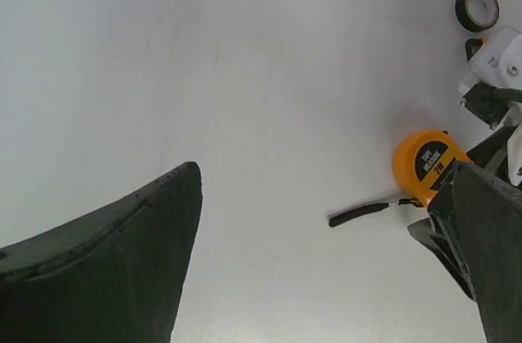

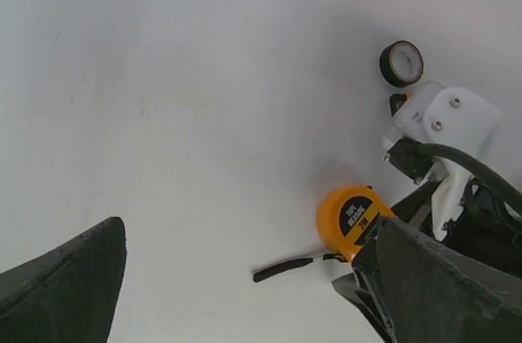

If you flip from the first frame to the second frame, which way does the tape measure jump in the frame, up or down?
Down.
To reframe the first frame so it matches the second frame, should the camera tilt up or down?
Up.
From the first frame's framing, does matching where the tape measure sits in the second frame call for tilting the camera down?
No.
